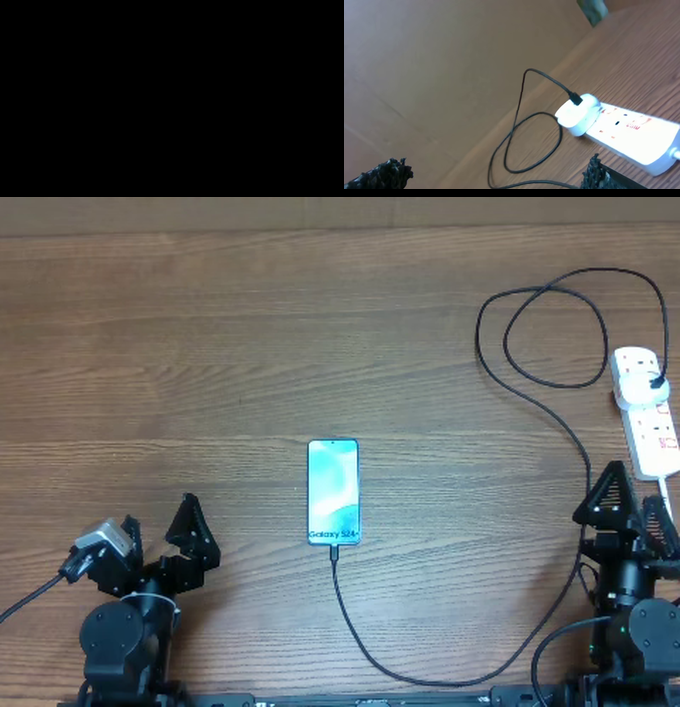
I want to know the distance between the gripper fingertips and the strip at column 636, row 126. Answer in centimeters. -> 23.5cm
